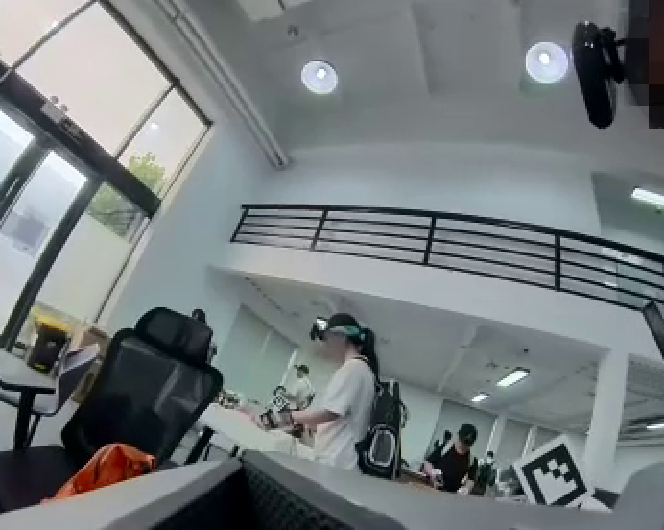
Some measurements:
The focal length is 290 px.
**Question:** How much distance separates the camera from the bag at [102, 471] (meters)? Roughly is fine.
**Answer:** 0.5 m.

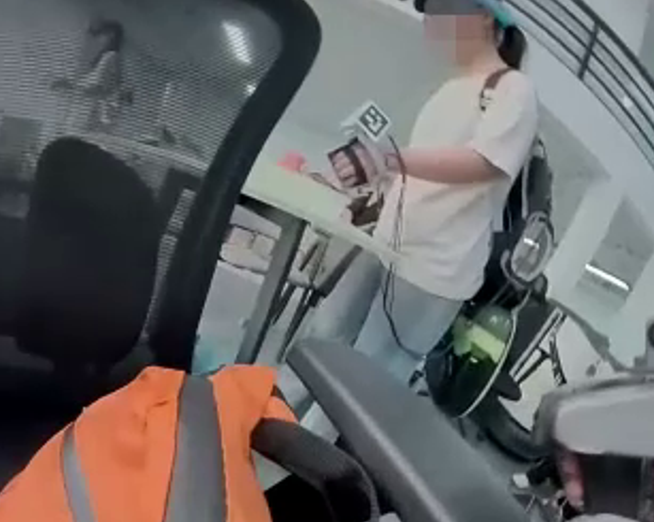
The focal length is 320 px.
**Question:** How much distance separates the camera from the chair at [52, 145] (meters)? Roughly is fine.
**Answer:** 0.2 m.

